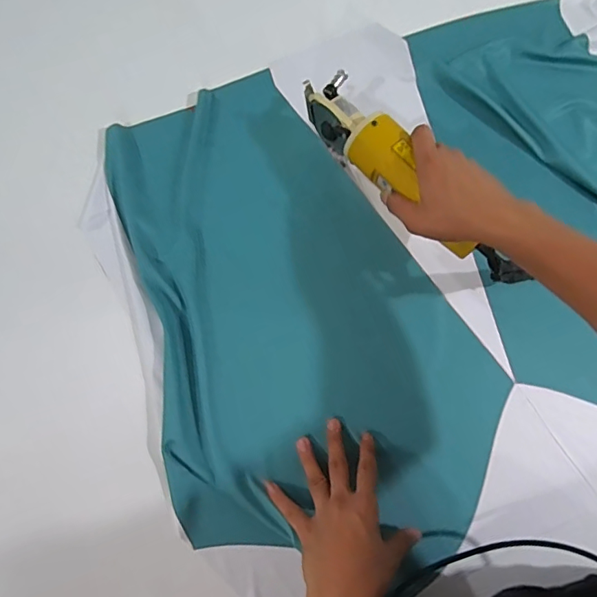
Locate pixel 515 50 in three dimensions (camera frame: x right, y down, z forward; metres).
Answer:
(0.279, -0.319, 0.629)

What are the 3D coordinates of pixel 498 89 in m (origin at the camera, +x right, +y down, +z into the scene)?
(0.250, -0.261, 0.611)

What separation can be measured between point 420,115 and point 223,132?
0.801 ft

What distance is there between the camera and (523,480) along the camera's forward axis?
1.752ft

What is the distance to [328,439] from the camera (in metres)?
0.509

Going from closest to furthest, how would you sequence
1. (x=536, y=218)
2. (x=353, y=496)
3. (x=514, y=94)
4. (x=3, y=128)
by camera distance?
1. (x=536, y=218)
2. (x=353, y=496)
3. (x=514, y=94)
4. (x=3, y=128)

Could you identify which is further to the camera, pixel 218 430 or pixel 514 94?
pixel 514 94

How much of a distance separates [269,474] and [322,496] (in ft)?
0.220

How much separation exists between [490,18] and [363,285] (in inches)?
15.81

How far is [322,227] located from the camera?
0.571 metres

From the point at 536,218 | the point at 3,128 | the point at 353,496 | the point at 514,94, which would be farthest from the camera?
the point at 3,128

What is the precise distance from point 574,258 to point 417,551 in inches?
12.71

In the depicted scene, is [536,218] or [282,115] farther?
[282,115]

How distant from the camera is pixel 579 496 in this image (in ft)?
1.746

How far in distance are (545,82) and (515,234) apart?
32.8cm

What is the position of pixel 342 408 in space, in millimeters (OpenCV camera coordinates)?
(48, 120, 534)

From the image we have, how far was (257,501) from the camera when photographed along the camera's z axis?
1.641 ft

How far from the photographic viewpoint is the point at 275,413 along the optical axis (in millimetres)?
528

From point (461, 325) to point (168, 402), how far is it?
33.2 centimetres

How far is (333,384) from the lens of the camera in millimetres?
540

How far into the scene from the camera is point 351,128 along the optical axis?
1.684ft

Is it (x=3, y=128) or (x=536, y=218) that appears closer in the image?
(x=536, y=218)

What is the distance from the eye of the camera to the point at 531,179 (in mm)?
603
